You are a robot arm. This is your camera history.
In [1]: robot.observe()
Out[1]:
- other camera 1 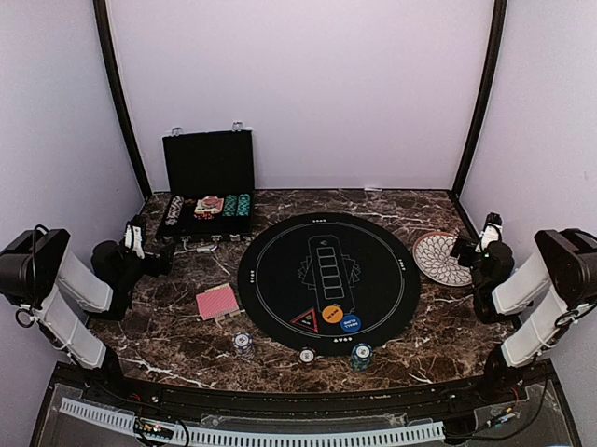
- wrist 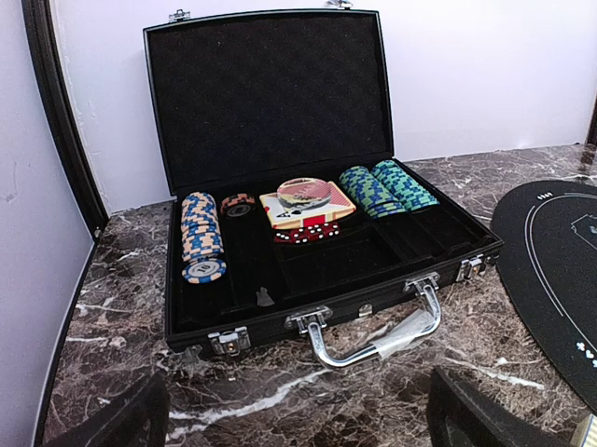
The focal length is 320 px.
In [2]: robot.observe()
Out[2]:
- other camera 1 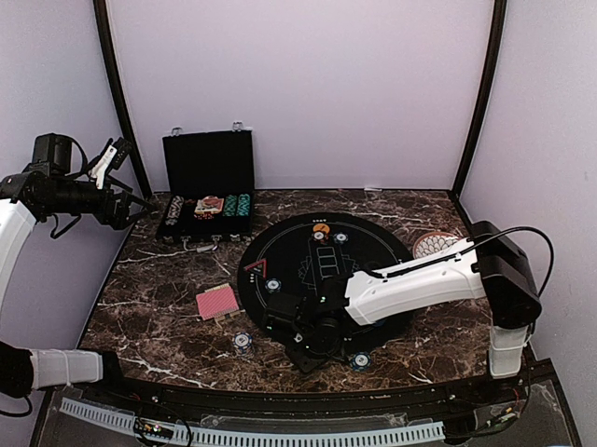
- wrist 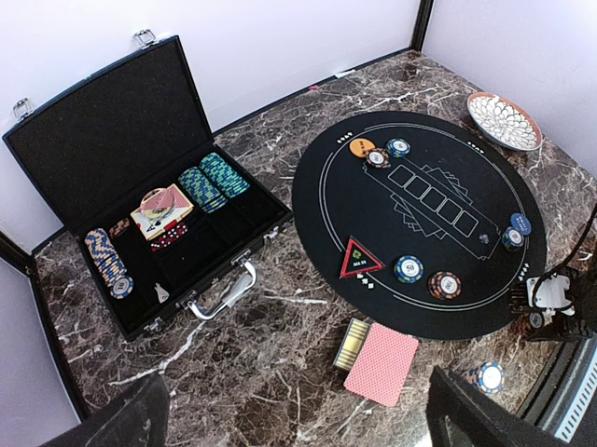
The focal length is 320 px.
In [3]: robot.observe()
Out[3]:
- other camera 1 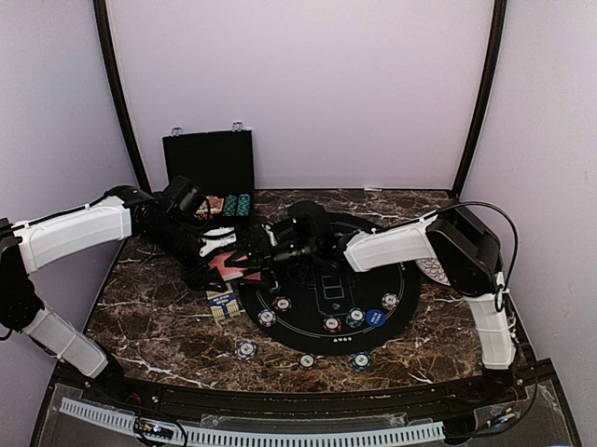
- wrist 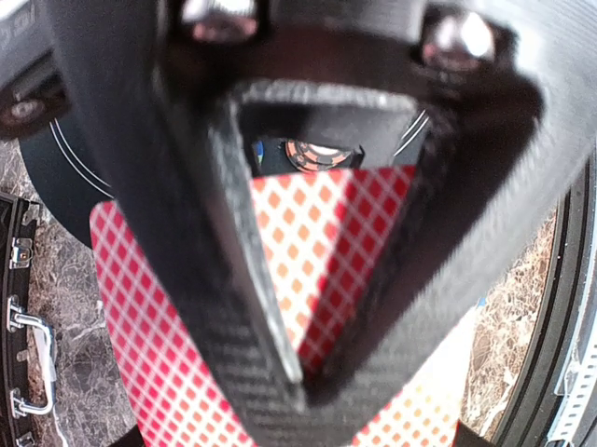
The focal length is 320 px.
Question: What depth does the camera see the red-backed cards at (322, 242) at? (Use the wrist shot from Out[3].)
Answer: About 0.045 metres from the camera.

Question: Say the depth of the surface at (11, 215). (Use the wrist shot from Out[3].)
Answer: It's roughly 0.193 metres from the lens.

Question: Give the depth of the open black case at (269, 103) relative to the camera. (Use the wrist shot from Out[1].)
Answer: Maybe 0.361 metres.

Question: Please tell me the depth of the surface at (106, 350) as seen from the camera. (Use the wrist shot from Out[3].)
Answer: Somewhere near 0.218 metres.

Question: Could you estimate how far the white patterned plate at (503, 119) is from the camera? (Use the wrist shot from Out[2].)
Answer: 0.638 metres from the camera.

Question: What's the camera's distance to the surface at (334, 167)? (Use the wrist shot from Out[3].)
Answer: It's 0.212 metres away.

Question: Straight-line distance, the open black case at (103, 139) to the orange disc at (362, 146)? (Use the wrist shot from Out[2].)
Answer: Looks like 0.447 metres.

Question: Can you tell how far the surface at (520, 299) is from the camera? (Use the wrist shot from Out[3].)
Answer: I'd say 0.212 metres.

